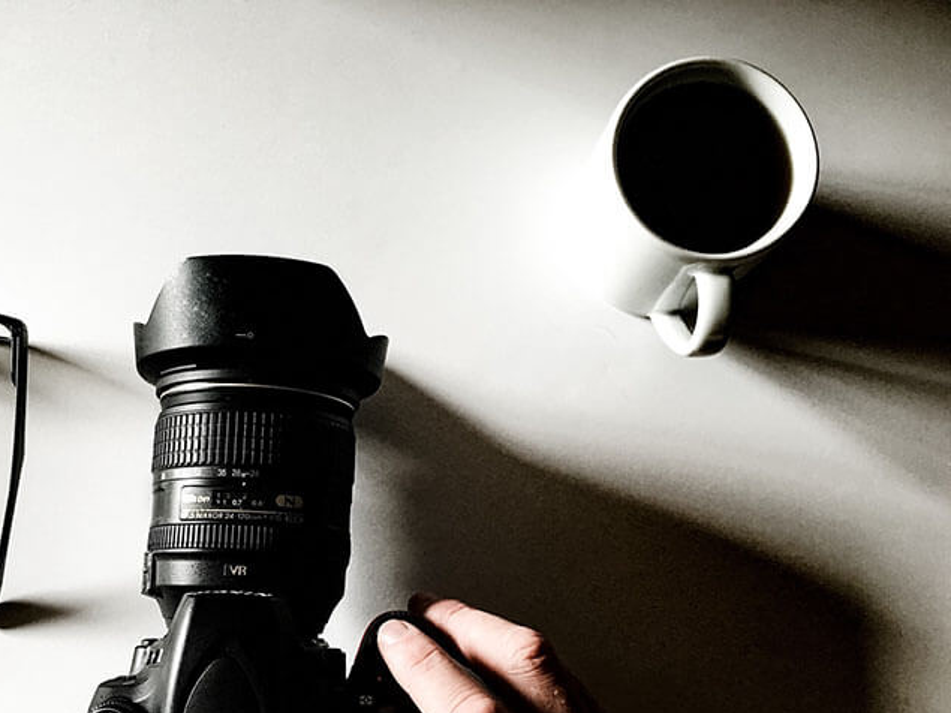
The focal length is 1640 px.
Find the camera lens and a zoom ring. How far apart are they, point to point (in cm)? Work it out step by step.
Camera lens: pixel (253, 430), depth ≈ 64.6 cm
Zoom ring: pixel (247, 439), depth ≈ 64.5 cm
Gap across the image ≈ 0.4 cm
Depth gap = 64.6 − 64.5 = 0.1 cm
Straight-line distance = √(gap across the image² + depth gap²) = √(0.4² + 0.1²) = 0.4 cm
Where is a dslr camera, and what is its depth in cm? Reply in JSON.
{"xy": [255, 562], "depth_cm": 64.3}
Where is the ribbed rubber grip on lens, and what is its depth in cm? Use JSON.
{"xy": [235, 538], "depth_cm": 64.3}
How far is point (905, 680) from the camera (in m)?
0.753
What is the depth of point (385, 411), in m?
0.755
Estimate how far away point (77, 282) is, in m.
0.756
